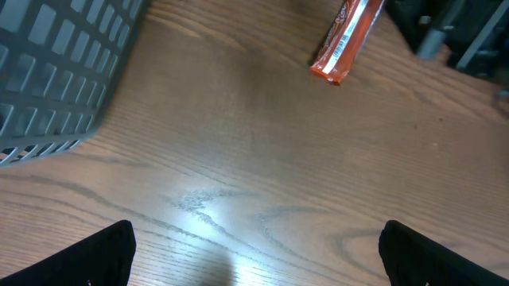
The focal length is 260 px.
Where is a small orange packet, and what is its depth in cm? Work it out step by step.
Position in the image: (359, 12)
Edges: (330, 28), (362, 44)
Span in pixels = √((362 - 330)² + (44 - 28)²) = 36 px
True span ≈ 4.6 cm
Distance = focal length × true span / span in pixels = 260 × 4.6 / 36 = 33.2 cm
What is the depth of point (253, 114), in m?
0.350
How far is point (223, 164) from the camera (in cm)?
35.0
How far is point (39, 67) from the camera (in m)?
0.182
